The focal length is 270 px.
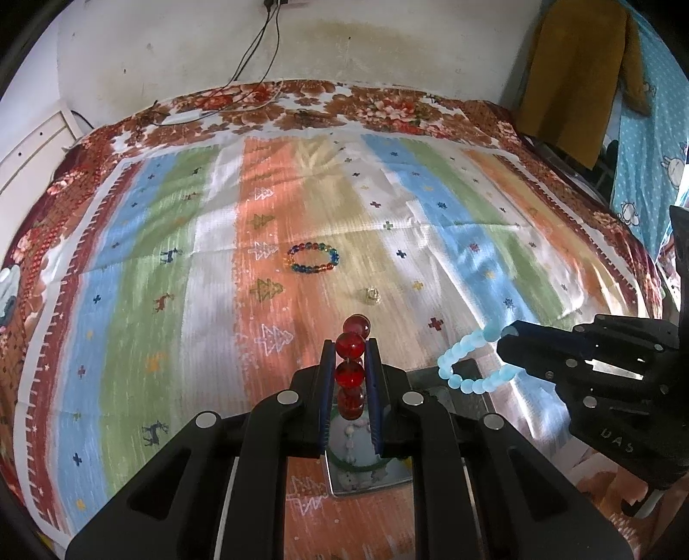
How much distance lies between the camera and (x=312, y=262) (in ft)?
1.15

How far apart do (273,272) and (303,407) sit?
275 millimetres

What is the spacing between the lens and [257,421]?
0.07m

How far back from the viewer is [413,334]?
0.984 ft

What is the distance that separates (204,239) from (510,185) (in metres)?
0.78

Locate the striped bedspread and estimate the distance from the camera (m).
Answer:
[172, 259], 0.317 m

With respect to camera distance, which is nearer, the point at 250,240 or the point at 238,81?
the point at 250,240

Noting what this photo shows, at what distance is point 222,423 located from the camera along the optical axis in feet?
0.21

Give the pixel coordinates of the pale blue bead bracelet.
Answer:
[470,362]

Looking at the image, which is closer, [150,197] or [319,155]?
[150,197]

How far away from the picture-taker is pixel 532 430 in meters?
0.22

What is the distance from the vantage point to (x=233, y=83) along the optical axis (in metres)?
0.70

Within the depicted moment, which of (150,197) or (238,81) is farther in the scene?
(238,81)

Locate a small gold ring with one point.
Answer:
(370, 295)

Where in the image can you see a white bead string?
(351, 435)

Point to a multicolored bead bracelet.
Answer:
(312,259)

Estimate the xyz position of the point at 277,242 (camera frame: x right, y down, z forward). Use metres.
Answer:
(-0.101, -0.060, 0.365)

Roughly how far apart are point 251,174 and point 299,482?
1.673ft

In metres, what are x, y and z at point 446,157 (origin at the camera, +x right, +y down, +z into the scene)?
(0.277, -0.361, 0.656)

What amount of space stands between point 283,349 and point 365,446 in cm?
12.9

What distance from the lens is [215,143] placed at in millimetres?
548

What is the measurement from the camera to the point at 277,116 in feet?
2.21
